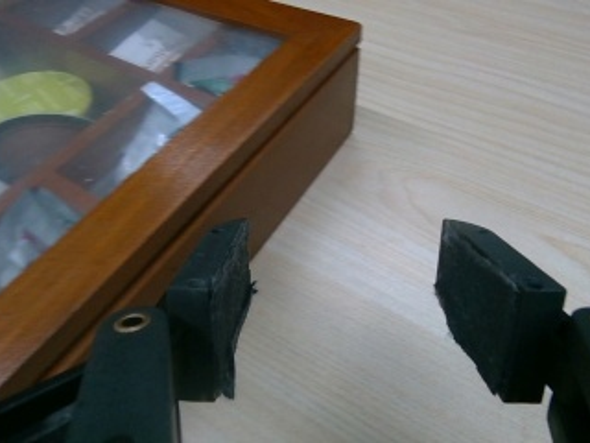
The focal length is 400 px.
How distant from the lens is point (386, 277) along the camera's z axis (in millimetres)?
175

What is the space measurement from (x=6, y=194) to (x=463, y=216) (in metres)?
0.190

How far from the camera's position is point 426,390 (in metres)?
0.147

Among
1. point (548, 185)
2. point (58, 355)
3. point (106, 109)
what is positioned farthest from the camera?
point (548, 185)

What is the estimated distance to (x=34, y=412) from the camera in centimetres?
5.9

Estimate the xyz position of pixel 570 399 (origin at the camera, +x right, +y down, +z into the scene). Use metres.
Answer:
(0.043, 0.028, 0.061)

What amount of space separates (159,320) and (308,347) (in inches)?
4.05

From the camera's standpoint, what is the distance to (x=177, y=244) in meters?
0.129

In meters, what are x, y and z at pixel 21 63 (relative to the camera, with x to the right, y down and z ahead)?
(-0.134, -0.078, 0.200)

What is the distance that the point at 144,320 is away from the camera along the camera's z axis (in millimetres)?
67

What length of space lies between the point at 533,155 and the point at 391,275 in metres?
0.111

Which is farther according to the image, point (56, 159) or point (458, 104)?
point (458, 104)

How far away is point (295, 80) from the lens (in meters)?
0.158

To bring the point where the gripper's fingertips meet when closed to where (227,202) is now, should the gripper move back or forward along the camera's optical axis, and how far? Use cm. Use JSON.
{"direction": "forward", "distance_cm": 3.2}

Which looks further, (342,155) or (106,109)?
(342,155)

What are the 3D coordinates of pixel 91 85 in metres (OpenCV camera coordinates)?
(-0.092, -0.061, 0.183)

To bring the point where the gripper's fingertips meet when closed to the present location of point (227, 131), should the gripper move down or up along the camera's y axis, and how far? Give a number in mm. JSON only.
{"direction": "up", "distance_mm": 38}

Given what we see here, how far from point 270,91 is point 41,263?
96 mm

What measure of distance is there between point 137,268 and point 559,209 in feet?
0.625

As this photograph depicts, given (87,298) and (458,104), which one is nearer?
(87,298)

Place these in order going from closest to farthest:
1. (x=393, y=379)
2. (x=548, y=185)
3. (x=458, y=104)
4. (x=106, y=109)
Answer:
(x=393, y=379), (x=106, y=109), (x=548, y=185), (x=458, y=104)

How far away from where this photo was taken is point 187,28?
0.203 m

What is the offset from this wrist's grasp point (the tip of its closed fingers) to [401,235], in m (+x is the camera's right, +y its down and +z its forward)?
(0.037, 0.000, 0.075)

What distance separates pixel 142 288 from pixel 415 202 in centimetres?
13.4

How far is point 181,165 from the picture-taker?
13.4cm

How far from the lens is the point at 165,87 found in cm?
17.6

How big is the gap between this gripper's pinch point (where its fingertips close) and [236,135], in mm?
57
